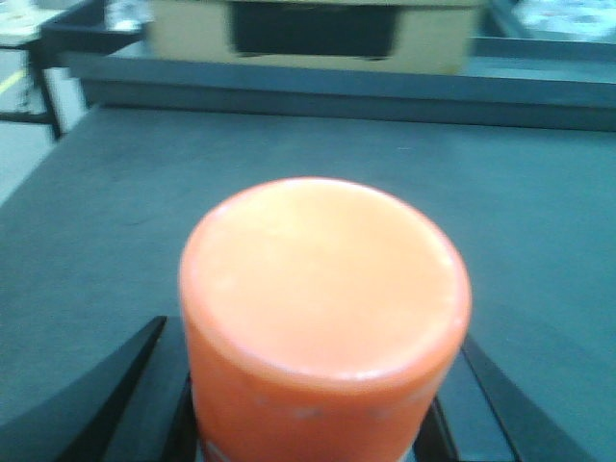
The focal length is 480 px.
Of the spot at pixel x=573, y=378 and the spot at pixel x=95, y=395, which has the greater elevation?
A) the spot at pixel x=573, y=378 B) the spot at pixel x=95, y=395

B

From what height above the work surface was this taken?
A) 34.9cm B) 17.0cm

A

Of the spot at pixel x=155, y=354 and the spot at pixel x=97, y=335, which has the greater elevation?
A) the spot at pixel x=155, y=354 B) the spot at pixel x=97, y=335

A

